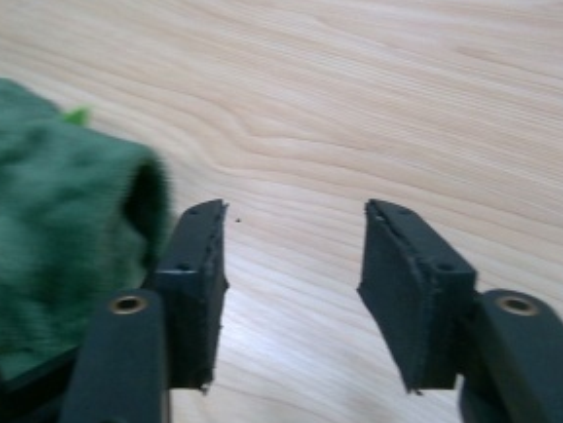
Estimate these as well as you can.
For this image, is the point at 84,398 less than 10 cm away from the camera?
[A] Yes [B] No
A
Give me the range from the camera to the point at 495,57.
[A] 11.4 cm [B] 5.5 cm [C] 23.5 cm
C
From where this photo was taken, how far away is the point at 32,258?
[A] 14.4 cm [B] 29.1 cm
A
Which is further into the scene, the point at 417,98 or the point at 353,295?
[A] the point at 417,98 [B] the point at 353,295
A
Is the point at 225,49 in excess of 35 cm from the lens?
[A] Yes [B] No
B
